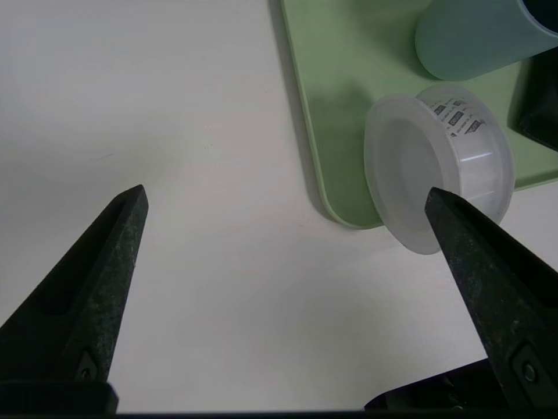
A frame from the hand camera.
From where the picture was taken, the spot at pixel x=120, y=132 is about 0.262m away.
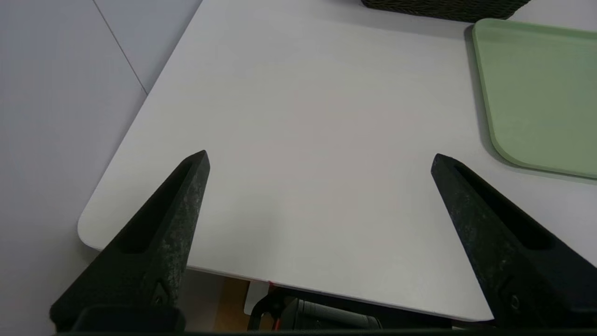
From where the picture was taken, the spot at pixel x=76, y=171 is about 0.286m away.
